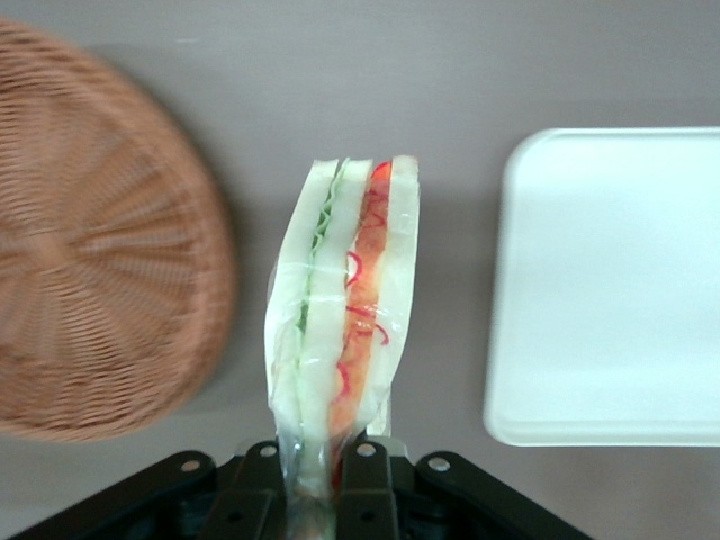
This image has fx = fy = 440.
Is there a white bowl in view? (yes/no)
no
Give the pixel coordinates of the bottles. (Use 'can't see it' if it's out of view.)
can't see it
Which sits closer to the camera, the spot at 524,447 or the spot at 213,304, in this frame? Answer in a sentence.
The spot at 213,304 is in front.
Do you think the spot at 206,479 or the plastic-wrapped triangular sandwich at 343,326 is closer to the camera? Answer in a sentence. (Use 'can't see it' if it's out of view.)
The nearer one is the spot at 206,479.
